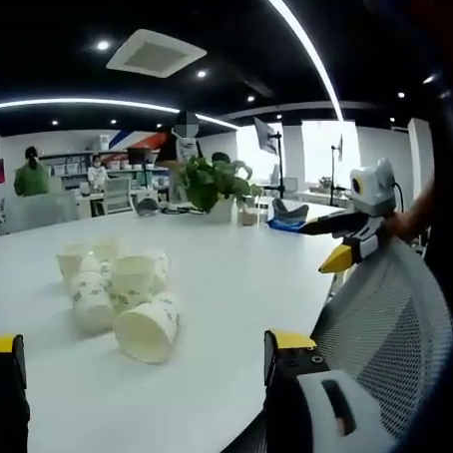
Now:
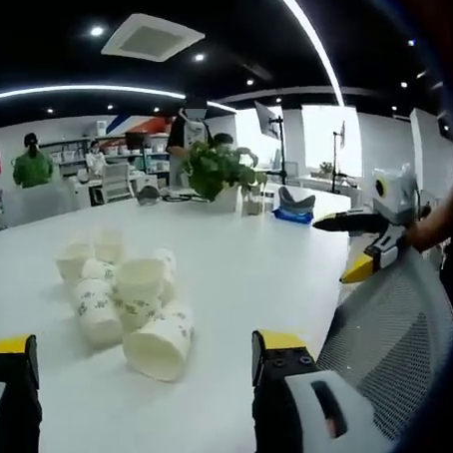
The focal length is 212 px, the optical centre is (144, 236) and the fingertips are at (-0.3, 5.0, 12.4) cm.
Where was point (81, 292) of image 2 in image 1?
[77, 282]
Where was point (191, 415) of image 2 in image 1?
[176, 395]
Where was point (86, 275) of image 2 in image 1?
[83, 270]
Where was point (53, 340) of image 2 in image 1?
[49, 328]
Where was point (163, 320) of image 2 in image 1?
[151, 305]
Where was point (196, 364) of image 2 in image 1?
[183, 350]
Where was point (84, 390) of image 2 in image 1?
[74, 370]
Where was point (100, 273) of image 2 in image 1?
[96, 268]
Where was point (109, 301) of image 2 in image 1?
[103, 291]
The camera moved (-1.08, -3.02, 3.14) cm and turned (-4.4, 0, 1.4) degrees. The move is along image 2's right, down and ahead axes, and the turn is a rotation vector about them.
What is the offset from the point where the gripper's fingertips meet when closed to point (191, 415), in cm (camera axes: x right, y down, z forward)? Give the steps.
In image 1: (176, 395)
Lens distortion: too large to triangulate
Estimated depth ~ 15.5 cm
Right of the camera ~ 4.8 cm
Down from the camera ~ 18.3 cm
From the fingertips = (right, down, depth) - fingertips = (4.8, 18.3, 15.5) - (-0.3, 5.0, 12.4) = (5.1, 13.3, 3.1) cm
Between the fingers? no
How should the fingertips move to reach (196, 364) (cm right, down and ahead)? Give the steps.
In image 1: (183, 350)
Lens distortion: too large to triangulate
Estimated depth ~ 22.0 cm
Right of the camera ~ 6.4 cm
Down from the camera ~ 15.7 cm
From the fingertips = (right, down, depth) - fingertips = (6.4, 15.7, 22.0) - (-0.3, 5.0, 12.4) = (6.7, 10.7, 9.6) cm
Between the fingers? no
